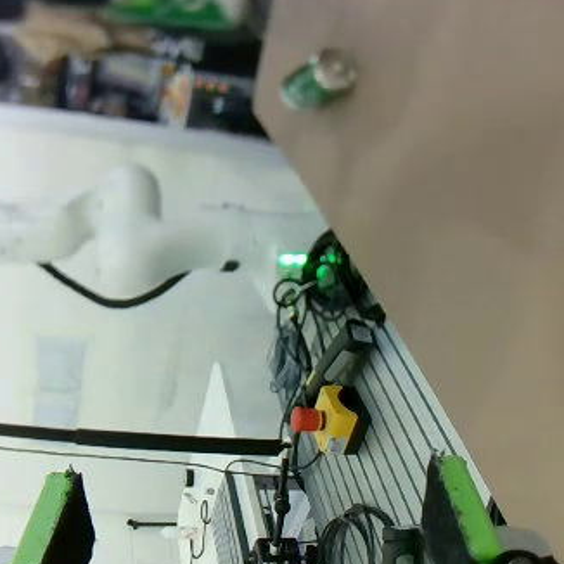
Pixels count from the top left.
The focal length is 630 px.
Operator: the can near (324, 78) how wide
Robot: 5.4 centimeters
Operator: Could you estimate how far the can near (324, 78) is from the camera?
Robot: 69.9 centimeters
